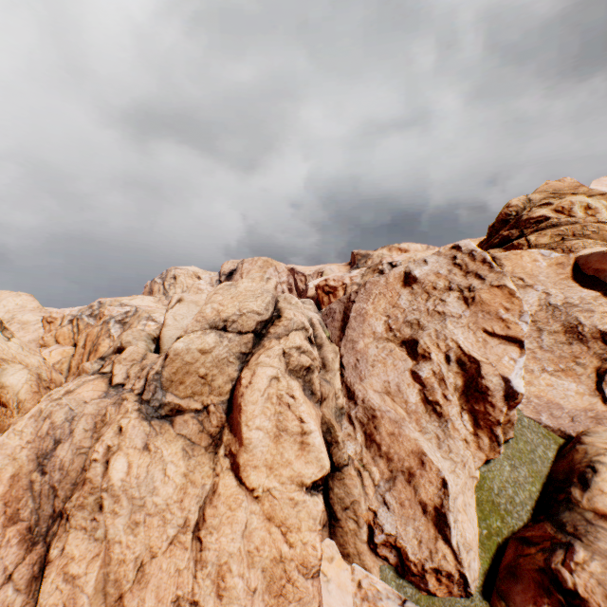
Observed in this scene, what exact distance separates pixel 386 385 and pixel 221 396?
14.8ft

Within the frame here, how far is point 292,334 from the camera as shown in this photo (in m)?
8.07

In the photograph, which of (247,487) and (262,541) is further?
(247,487)

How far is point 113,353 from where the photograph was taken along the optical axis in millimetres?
12578

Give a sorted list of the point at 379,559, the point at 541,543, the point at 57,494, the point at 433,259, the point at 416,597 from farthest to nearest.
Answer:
the point at 433,259, the point at 57,494, the point at 379,559, the point at 416,597, the point at 541,543

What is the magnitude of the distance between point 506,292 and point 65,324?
250ft

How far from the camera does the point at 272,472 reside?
6.12 metres

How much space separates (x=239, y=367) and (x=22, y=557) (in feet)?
18.9

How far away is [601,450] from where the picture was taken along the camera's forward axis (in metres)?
6.42

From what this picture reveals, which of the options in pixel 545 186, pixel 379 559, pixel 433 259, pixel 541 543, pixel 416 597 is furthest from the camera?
pixel 545 186

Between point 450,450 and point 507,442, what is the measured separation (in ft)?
5.23

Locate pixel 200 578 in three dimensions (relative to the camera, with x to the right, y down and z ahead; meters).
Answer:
(-1.86, 4.97, 5.49)

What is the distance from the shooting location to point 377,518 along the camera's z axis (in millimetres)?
6773

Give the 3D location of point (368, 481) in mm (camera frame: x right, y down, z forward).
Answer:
(1575, 4310, 7355)

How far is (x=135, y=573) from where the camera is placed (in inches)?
228

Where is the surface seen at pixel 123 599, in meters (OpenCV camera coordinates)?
(-3.34, 5.50, 5.63)

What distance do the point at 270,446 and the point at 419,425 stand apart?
3.86m

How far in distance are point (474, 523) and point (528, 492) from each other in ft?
4.80

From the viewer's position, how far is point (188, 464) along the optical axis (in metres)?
6.85

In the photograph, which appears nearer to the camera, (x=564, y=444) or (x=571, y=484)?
(x=571, y=484)

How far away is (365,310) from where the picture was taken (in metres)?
10.0

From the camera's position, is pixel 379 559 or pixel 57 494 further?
pixel 57 494

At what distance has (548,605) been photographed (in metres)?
5.07
